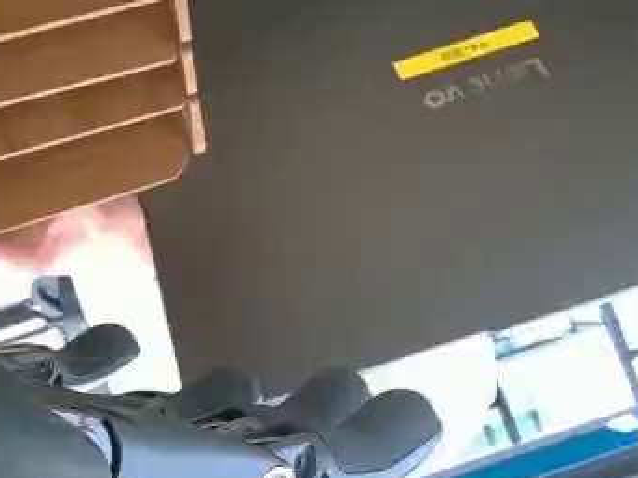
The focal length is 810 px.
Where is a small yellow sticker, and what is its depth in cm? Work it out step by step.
Location: (497, 39)
Edge pixels: (395, 72), (535, 28)
Size in pixels = √((535 − 395)² + (72 − 28)²) = 147 px
Real size ≈ 7.8 cm
Distance from the camera = focal length × real size / size in pixels = 810 × 7.8 / 147 = 43.0 cm
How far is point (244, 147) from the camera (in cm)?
42.1
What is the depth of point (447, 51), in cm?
43.0
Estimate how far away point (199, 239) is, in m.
0.397
